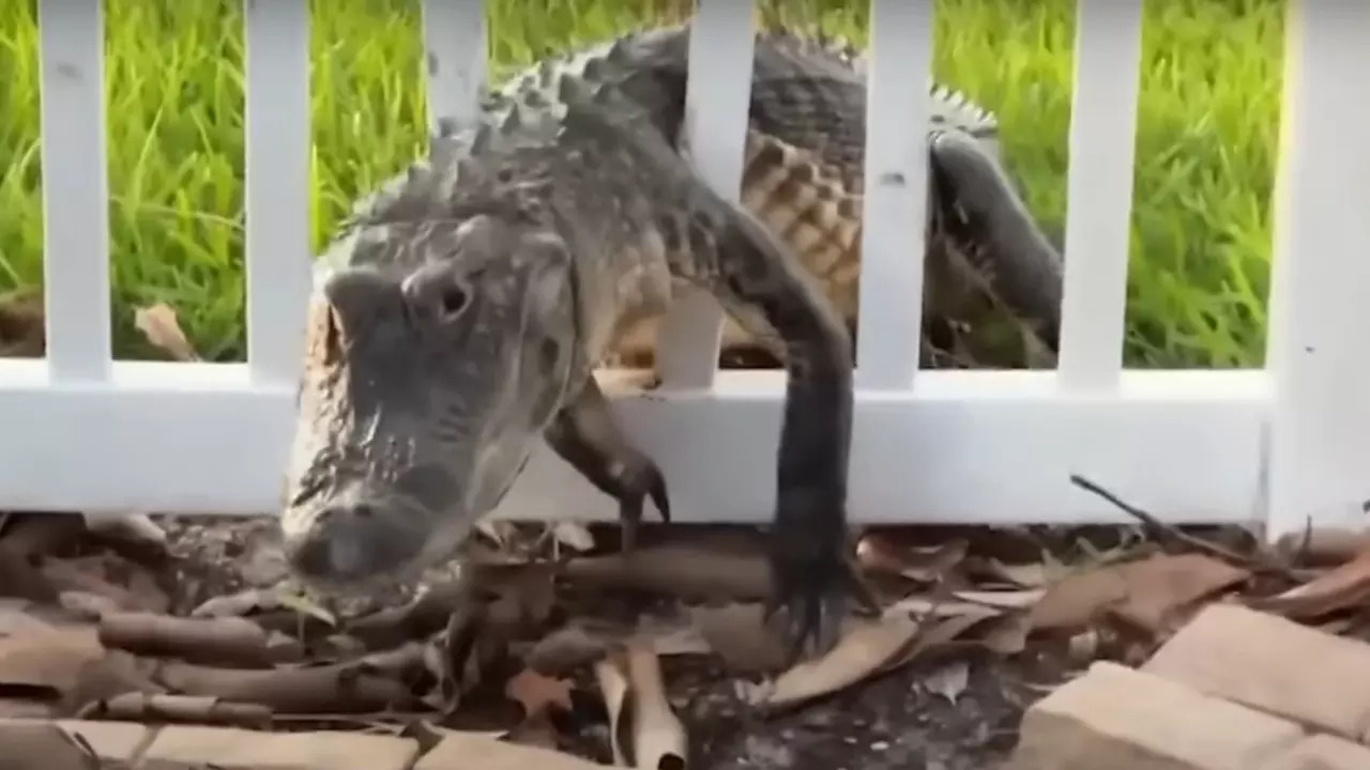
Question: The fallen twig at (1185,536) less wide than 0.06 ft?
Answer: Yep

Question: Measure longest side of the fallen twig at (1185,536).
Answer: Best guess, 0.6 ft.

